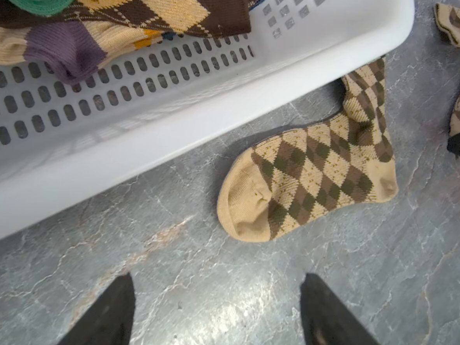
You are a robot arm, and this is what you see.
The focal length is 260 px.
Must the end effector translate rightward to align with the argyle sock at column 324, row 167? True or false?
True.
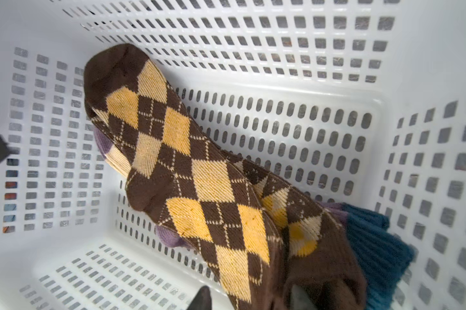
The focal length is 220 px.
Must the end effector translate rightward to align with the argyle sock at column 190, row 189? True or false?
False.
